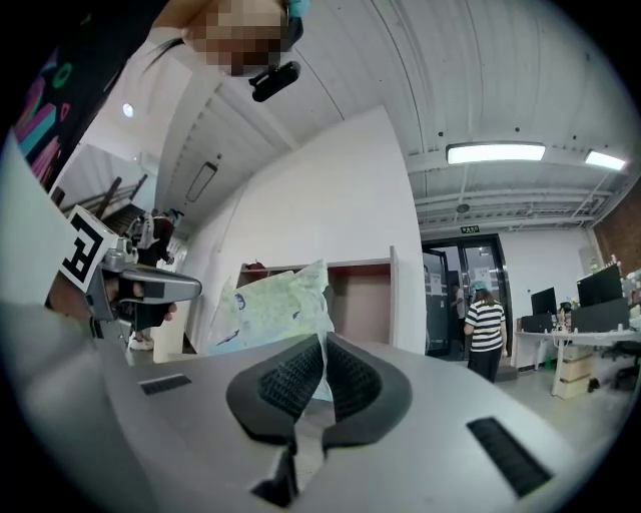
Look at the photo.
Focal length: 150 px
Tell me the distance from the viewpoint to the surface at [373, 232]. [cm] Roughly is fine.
72 centimetres
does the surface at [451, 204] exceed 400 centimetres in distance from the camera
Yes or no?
No
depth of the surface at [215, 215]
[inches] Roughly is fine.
107 inches
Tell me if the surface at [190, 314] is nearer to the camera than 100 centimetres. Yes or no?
No
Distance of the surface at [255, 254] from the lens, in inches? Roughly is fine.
48 inches
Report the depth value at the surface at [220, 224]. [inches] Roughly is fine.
87 inches
